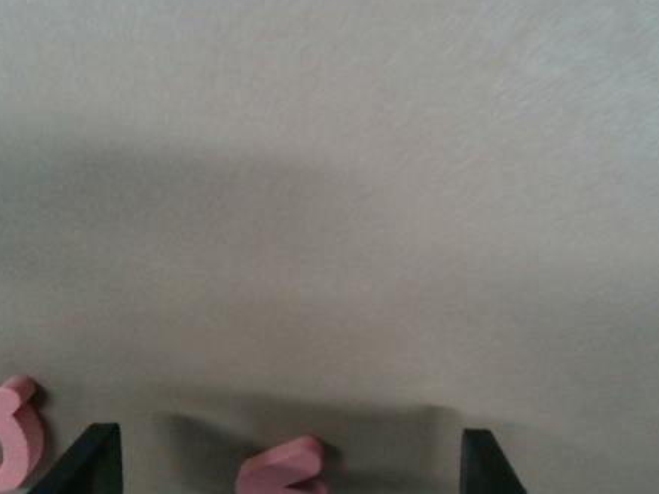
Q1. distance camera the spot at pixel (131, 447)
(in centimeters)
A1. 16.4 centimeters

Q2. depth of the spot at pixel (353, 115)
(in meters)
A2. 0.142 meters

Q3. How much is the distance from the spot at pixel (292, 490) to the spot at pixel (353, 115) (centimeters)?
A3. 10.0 centimeters

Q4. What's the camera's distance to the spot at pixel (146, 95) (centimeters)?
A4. 14.3 centimeters

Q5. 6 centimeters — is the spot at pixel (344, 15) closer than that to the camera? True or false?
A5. false

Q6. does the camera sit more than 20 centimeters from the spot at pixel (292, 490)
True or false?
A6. false

